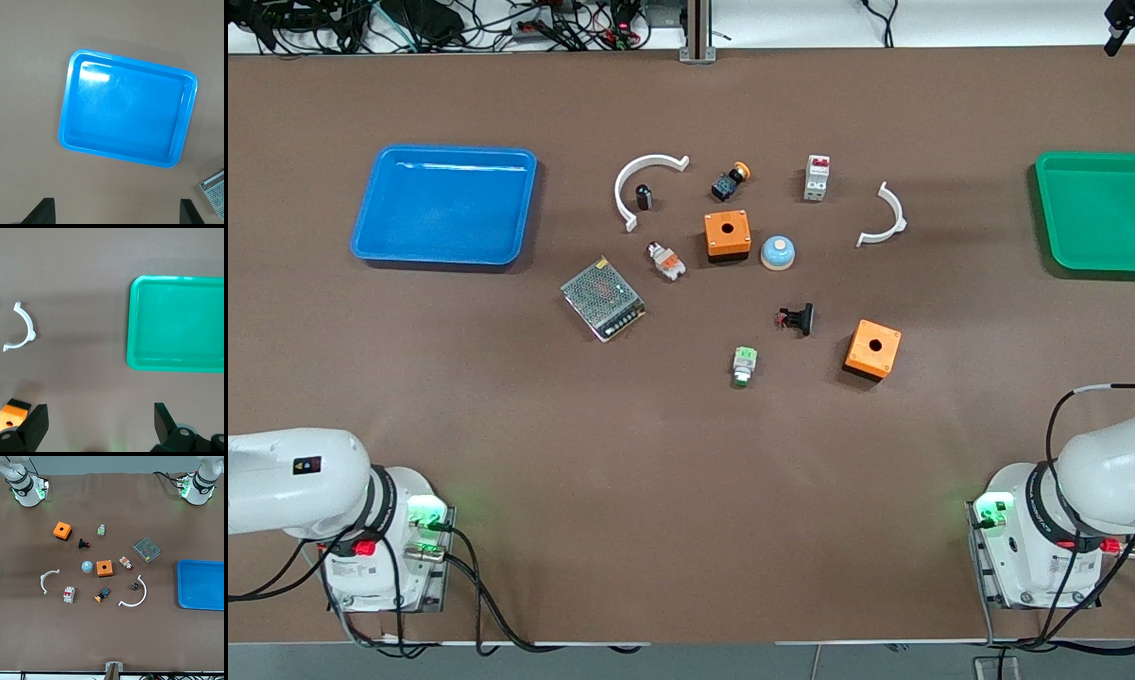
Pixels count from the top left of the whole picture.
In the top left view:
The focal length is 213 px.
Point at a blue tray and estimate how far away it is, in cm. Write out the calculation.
Location: (126, 106)
Endpoints: (64, 96), (189, 122)
Size in the image = sqrt((189 - 64)^2 + (122 - 96)^2) = 128 px
Actual size: about 33.5 cm
Depth = focal length * actual size / size in the image = 213 * 33.5 / 128 = 55.7 cm
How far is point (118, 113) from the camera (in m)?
0.58
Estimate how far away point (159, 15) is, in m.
0.54
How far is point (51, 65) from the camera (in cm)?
55.2
